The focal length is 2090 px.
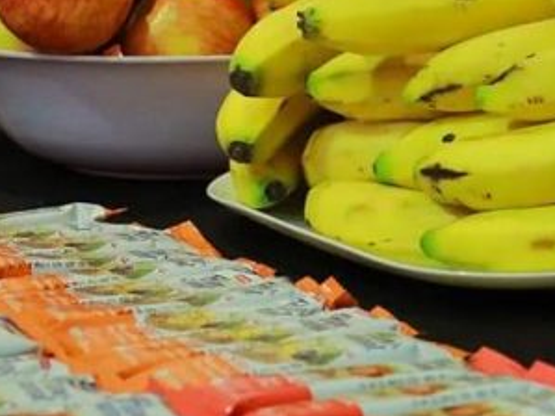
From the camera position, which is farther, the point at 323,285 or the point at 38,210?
the point at 38,210

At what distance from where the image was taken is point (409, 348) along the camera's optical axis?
42.2 inches

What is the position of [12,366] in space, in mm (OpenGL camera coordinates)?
(-134, -80, -1069)

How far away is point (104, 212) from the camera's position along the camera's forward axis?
142cm

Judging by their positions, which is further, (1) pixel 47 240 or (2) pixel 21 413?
(1) pixel 47 240

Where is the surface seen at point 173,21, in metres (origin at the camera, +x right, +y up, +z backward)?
(-0.07, 0.13, -1.50)

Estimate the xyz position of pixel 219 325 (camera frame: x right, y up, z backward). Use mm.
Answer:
(-31, -63, -1129)

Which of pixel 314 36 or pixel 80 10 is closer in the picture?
pixel 314 36

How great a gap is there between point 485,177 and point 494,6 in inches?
5.8

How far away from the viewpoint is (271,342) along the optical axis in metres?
1.09

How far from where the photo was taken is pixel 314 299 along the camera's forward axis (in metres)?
1.18

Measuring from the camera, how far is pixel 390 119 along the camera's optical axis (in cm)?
134

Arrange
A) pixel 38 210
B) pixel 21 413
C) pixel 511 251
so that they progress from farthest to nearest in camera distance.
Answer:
pixel 38 210 → pixel 511 251 → pixel 21 413

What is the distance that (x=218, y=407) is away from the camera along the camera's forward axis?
967 millimetres

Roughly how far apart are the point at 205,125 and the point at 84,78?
0.30ft

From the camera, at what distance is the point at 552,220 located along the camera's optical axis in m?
1.19

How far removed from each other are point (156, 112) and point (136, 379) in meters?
0.51

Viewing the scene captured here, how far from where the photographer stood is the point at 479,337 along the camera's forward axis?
115cm

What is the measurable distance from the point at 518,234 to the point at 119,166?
1.53ft

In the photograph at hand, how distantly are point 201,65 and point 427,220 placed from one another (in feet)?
0.97

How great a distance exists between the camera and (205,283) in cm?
122

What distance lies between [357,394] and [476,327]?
0.20 m

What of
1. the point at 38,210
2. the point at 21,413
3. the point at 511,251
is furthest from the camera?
the point at 38,210
